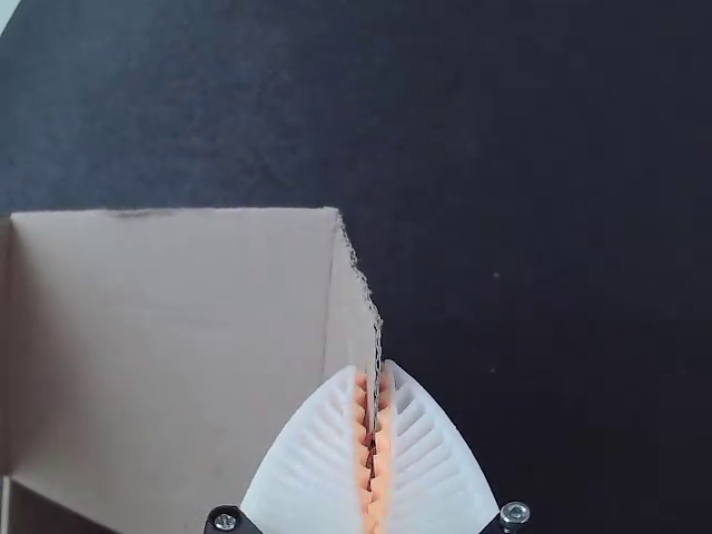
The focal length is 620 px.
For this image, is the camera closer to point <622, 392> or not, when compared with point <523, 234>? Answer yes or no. Yes
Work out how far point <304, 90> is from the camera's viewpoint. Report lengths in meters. 0.368 m
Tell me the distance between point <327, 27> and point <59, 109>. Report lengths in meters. 0.255 m
